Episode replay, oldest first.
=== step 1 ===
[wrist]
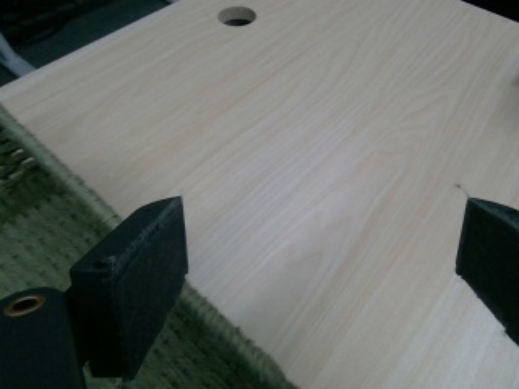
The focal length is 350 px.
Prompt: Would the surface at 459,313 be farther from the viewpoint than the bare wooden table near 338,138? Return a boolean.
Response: false

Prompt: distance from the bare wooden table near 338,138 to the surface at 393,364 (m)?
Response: 0.200 meters

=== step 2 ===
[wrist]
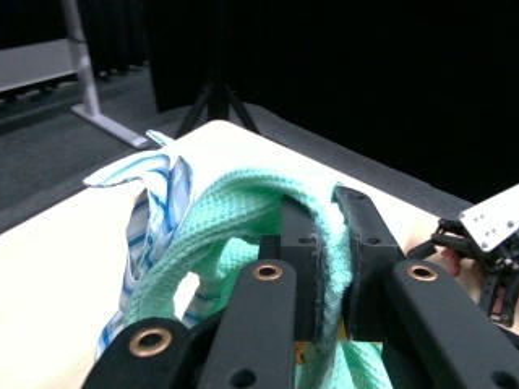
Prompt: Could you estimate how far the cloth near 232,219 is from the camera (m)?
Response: 0.112 meters

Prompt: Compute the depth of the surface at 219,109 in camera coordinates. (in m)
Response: 1.748 meters

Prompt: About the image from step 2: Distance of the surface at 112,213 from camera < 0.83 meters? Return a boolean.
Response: true

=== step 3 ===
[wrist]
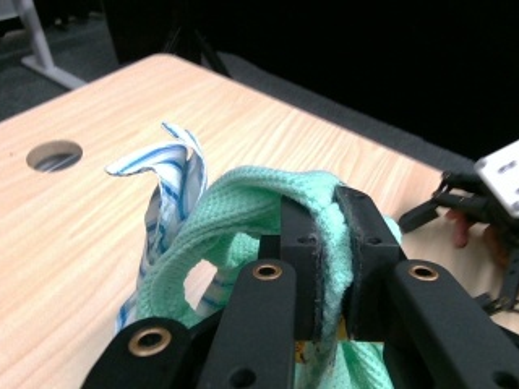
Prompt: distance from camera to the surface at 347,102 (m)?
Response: 1.365 meters

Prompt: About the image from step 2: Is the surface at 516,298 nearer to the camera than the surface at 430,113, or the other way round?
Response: the surface at 516,298

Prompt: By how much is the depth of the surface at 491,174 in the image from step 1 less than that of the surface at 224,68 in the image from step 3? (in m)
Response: 1.275 meters

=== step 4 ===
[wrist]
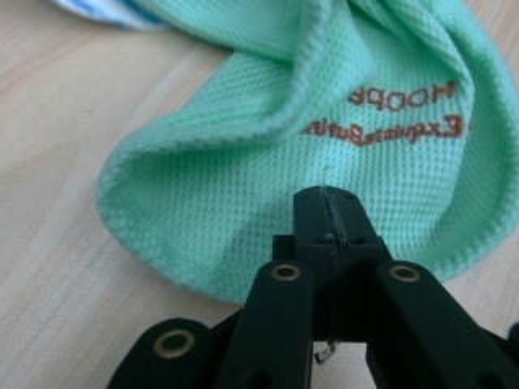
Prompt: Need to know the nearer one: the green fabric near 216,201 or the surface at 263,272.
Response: the surface at 263,272

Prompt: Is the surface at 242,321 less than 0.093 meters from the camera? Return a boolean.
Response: true

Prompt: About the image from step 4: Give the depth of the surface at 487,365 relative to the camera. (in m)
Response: 0.045 meters

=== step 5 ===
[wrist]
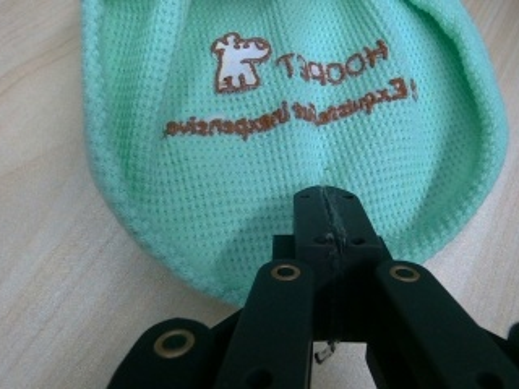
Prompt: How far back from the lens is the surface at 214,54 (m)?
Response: 0.105 meters

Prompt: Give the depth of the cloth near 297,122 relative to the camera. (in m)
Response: 0.099 meters

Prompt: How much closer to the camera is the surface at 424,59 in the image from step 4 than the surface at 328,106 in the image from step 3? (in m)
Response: 1.343 meters

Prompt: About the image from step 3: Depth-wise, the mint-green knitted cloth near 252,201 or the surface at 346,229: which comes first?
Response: the surface at 346,229

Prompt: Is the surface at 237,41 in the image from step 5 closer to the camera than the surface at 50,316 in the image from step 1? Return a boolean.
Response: false

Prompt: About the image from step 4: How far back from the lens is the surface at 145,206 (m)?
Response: 0.094 meters

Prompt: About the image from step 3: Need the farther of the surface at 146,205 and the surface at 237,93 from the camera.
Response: the surface at 237,93

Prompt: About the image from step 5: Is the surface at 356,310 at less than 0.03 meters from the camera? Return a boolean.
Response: false

